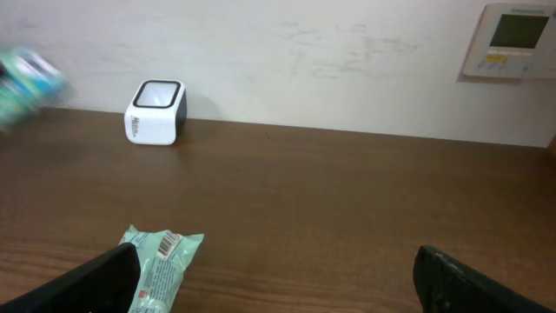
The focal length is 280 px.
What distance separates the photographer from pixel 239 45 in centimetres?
56.2

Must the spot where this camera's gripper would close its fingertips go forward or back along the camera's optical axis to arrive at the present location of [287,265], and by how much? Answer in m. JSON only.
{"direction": "forward", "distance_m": 0.209}

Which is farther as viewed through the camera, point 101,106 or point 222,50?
point 101,106

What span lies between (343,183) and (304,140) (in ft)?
0.512

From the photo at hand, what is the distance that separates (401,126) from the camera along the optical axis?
624 mm

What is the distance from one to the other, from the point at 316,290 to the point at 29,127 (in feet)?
2.070

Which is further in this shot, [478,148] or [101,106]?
[101,106]

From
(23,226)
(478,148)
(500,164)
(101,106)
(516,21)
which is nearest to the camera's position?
(23,226)

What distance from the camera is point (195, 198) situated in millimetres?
395

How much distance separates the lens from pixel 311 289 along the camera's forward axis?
280 mm

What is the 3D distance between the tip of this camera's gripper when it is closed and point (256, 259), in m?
0.229

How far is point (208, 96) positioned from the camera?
2.035 ft

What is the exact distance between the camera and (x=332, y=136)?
0.606 meters

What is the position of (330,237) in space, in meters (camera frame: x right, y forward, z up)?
(0.067, 0.345, -0.101)

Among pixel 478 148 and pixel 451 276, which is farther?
pixel 478 148

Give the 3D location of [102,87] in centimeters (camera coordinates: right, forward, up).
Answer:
(-38.6, 62.5, 15.2)

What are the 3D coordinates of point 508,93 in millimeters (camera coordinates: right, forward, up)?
(476, 570, 127)

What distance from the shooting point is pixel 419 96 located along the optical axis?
0.586m

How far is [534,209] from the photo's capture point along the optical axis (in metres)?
0.422

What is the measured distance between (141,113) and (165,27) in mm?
188

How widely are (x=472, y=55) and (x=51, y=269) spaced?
71.8cm

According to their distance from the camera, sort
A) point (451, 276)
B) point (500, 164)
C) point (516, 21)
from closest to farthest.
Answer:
1. point (451, 276)
2. point (516, 21)
3. point (500, 164)

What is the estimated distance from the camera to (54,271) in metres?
0.278

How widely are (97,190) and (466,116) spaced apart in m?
0.706

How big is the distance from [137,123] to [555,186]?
739 mm

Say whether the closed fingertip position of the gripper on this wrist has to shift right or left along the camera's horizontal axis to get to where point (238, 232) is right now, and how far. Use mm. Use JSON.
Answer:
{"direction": "left", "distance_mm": 45}

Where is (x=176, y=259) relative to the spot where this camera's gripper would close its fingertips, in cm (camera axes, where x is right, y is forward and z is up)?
(-9.2, 16.8, -6.3)
